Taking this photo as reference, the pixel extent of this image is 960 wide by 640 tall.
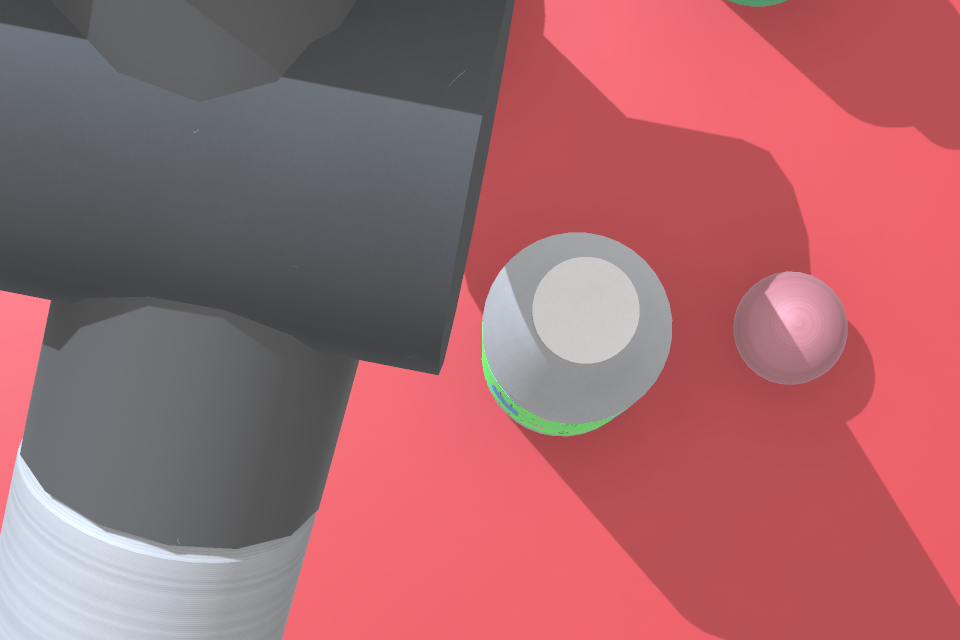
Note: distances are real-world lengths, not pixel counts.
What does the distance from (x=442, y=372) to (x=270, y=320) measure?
1.407 feet

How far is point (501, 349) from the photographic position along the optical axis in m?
0.663

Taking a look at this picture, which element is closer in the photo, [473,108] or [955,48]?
[473,108]

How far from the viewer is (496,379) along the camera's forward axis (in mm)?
685

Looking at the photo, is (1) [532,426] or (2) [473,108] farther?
(1) [532,426]

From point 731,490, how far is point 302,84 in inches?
18.52

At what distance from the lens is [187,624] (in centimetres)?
39.9

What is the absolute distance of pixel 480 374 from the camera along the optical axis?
2.623 feet

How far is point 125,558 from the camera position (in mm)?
391

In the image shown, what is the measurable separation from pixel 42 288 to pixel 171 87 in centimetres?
5.0

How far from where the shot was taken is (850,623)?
31.17 inches

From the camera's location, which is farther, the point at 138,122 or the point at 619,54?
the point at 619,54

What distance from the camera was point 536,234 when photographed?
804 millimetres

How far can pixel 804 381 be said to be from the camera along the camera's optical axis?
77.6 cm

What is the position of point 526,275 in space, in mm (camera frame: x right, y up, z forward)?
(14, 13, 657)

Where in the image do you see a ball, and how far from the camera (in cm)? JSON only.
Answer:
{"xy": [790, 328], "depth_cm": 76.1}

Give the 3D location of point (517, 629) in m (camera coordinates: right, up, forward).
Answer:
(0.013, -0.110, 0.792)
